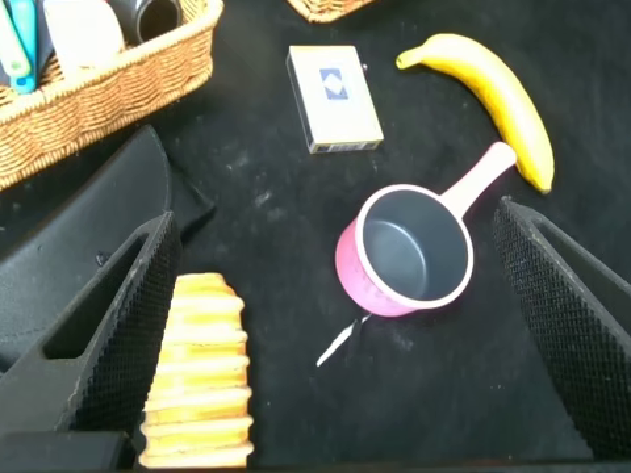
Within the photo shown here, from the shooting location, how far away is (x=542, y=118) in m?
0.442

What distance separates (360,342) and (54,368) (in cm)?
25.3

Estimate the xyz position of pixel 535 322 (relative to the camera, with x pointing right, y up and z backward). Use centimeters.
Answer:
(5.1, -2.0, -9.9)

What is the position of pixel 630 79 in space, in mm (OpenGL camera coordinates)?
(370, 185, -505)

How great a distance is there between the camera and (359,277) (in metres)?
0.287

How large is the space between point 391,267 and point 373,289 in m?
0.057

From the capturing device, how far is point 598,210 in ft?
1.381

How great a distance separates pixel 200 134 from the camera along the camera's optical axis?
1.067 ft

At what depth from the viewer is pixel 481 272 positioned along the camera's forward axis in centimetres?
35.7

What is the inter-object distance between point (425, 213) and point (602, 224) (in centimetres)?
22.0

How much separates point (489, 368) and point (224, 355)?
0.680ft

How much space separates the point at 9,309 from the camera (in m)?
0.220

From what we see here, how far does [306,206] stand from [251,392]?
14.1cm

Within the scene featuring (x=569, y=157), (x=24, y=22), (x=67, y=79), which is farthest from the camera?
(x=569, y=157)

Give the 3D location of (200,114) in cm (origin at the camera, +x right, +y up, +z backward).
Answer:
(-9.1, 9.6, -33.1)

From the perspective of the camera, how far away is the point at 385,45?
0.415 meters

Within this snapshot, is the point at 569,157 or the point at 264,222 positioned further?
the point at 569,157

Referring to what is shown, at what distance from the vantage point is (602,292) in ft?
0.285

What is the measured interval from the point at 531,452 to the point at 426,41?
380 millimetres

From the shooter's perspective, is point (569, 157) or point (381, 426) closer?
point (381, 426)

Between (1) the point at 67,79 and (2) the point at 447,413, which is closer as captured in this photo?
(1) the point at 67,79

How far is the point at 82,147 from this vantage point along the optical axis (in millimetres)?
299

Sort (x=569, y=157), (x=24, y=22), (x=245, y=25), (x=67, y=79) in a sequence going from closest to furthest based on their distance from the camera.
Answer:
(x=67, y=79) → (x=24, y=22) → (x=245, y=25) → (x=569, y=157)
